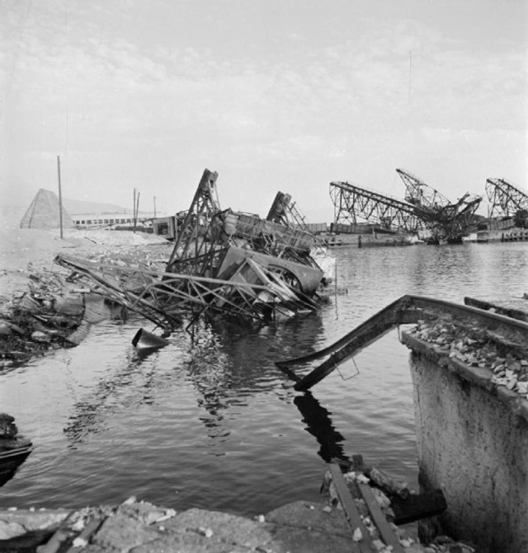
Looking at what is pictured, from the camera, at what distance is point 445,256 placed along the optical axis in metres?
62.7

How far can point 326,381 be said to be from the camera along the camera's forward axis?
11.6 m

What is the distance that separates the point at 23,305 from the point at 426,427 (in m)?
17.5

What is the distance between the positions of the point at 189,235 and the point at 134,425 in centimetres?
1634

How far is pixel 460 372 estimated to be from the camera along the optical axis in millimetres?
4543

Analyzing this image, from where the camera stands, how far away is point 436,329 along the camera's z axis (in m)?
5.54

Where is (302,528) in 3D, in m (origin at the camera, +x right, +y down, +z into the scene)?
(0.36, 2.39, 4.40)

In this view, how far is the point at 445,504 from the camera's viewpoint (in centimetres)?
501

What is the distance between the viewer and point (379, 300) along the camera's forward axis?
26.9 metres

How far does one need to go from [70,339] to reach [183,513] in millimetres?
13081

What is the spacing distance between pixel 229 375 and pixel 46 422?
4740 millimetres

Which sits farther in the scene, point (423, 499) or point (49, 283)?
point (49, 283)

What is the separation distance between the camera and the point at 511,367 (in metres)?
4.14

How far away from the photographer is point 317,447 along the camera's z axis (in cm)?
808

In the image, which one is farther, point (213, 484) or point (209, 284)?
point (209, 284)

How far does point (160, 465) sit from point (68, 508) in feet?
5.15

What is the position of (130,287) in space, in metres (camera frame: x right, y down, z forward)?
(-7.65, 0.62, 26.66)

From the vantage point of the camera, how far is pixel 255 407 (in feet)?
33.0

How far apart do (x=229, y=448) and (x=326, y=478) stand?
9.14 ft

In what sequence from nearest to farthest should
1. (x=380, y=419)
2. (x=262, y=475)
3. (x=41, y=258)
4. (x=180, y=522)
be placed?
(x=180, y=522) < (x=262, y=475) < (x=380, y=419) < (x=41, y=258)

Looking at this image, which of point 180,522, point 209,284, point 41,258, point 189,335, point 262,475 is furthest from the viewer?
point 41,258

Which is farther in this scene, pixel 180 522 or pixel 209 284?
pixel 209 284

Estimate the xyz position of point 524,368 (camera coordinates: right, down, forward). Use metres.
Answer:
(2.28, 0.81, 4.07)
